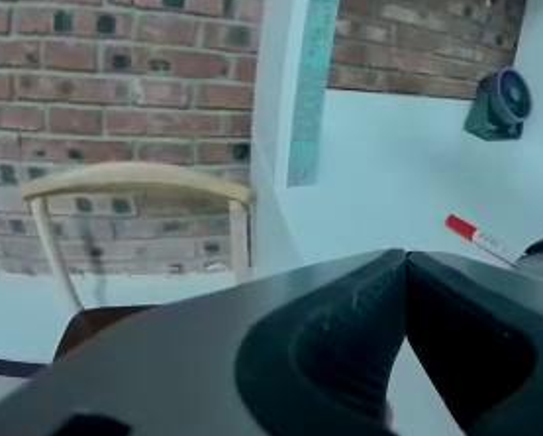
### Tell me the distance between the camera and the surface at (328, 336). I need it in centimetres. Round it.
~8 centimeters.

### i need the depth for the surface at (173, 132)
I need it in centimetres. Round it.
~61 centimeters.

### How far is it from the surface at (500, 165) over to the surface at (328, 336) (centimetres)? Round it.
~55 centimeters.

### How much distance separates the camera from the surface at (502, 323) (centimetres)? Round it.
~6 centimeters.

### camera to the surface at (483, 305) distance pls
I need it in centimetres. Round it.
~7 centimeters.

